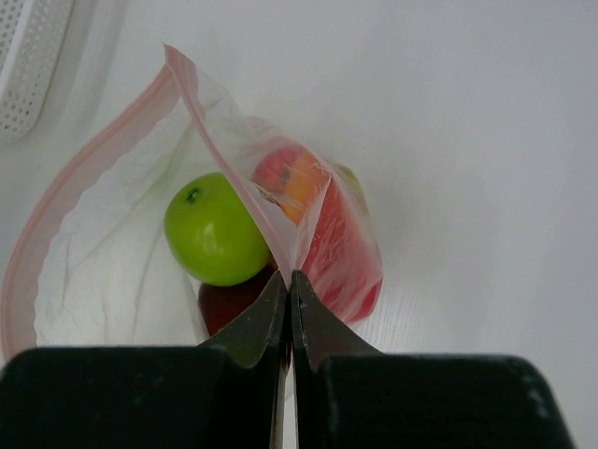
Weighing the surface at (x=107, y=240) against the surface at (x=306, y=281) for camera distance, the nearer is the surface at (x=306, y=281).
The surface at (x=300, y=99) lies at a distance from the surface at (x=107, y=240) of about 29.0 centimetres.
The range from the camera to the surface at (x=410, y=45) is 45.6 centimetres.
The surface at (x=575, y=416) sits 40.6 centimetres from the camera.
The image puts the surface at (x=300, y=99) at a depth of 44.4 centimetres.
From the viewpoint of this photo, the surface at (x=398, y=330) is 41.7 centimetres away.
The range from the camera to the surface at (x=567, y=261) is 42.6 centimetres.
